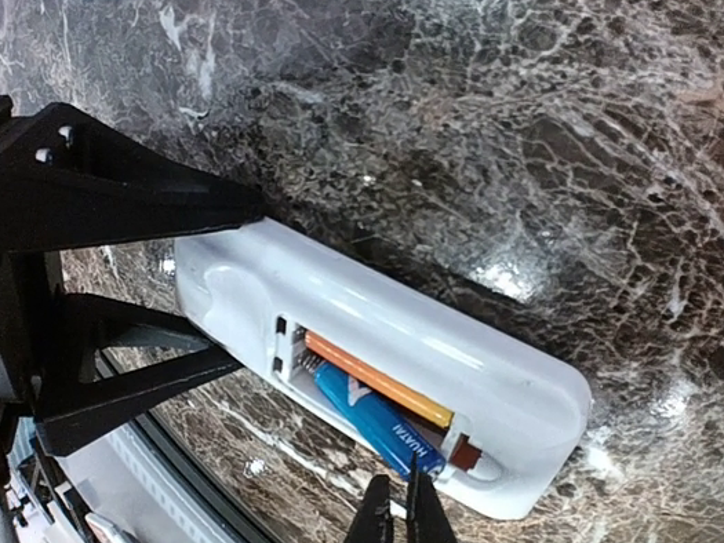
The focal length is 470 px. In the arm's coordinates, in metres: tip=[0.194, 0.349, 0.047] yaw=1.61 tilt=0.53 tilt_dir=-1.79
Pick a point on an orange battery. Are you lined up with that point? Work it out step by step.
Orange battery: at (375, 379)
Spot straight below the gripper: (425, 460)
Gap right in the picture: about -0.015 m
Gap up in the picture: about 0.017 m
Picture right, in the arm's axes = (cos(yaw), sin(yaw)) = (cos(1.61), sin(1.61)) = (-0.039, 0.999)
Picture up, in the arm's axes = (-sin(yaw), cos(yaw)) = (-0.999, -0.039)
Move = gap right * picture right + gap up * picture up = -0.015 * (-0.039, 0.999) + 0.017 * (-0.999, -0.039) = (-0.016, -0.016) m
Goal = tip + move = (0.194, 0.349) + (-0.016, -0.016) = (0.178, 0.333) m
Distance to move = sqrt((-0.016)^2 + (-0.016)^2) = 0.023 m
Lined up (within 0.02 m)? 0.023 >= 0.02, so no
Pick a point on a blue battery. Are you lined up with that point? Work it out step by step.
Blue battery: at (390, 434)
Spot straight below the gripper: (425, 460)
Gap right in the picture: about -0.009 m
Gap up in the picture: about 0.004 m
Picture right, in the arm's axes = (cos(yaw), sin(yaw)) = (cos(1.61), sin(1.61)) = (-0.039, 0.999)
Picture up, in the arm's axes = (-sin(yaw), cos(yaw)) = (-0.999, -0.039)
Move = gap right * picture right + gap up * picture up = -0.009 * (-0.039, 0.999) + 0.004 * (-0.999, -0.039) = (-0.004, -0.009) m
Goal = tip + move = (0.194, 0.349) + (-0.004, -0.009) = (0.190, 0.340) m
Distance to move = sqrt((-0.004)^2 + (-0.009)^2) = 0.010 m
Lined up (within 0.02 m)? 0.010 < 0.02, so yes
